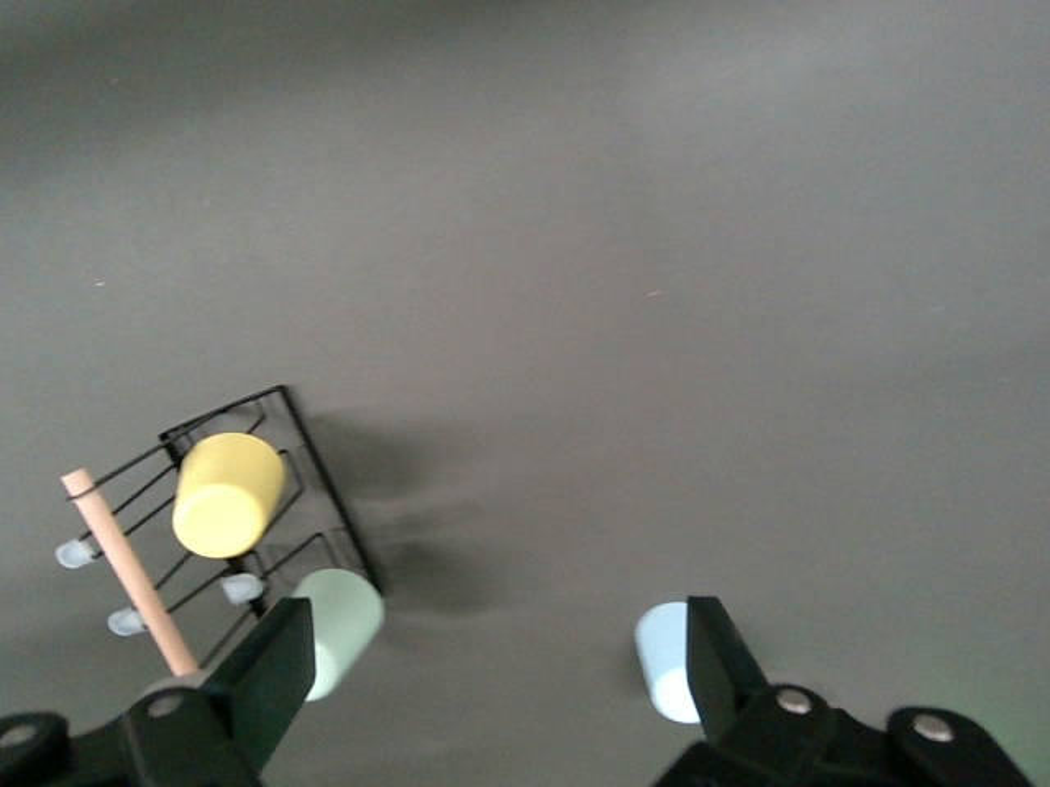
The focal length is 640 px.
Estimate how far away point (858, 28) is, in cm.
45.6
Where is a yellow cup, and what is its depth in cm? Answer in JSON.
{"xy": [232, 476], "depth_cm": 44.9}
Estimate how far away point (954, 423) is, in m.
0.532
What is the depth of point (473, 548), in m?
0.600
